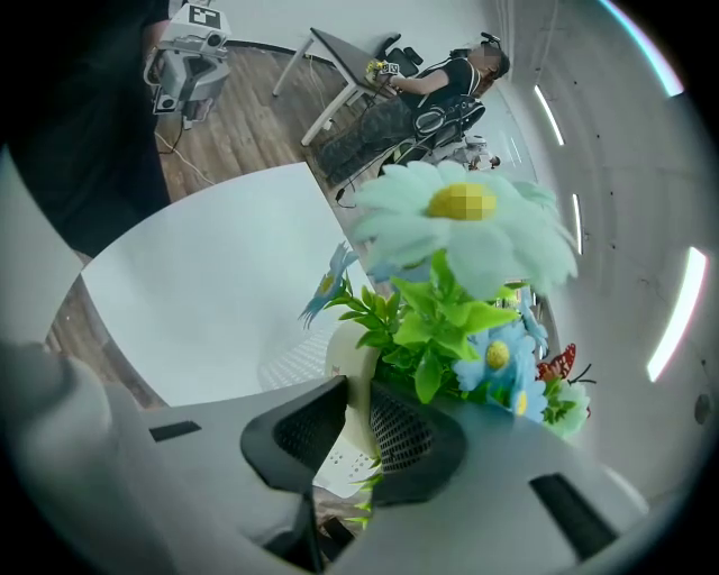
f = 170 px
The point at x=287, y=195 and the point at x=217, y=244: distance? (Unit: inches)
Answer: 8.5 inches
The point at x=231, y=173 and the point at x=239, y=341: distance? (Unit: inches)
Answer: 47.6 inches
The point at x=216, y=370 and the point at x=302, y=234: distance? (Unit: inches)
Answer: 15.1 inches
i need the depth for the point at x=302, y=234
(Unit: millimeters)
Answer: 427 millimeters
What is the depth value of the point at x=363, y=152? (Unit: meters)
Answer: 1.154 meters
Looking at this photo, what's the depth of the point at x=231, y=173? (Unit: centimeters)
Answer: 83.4 centimeters
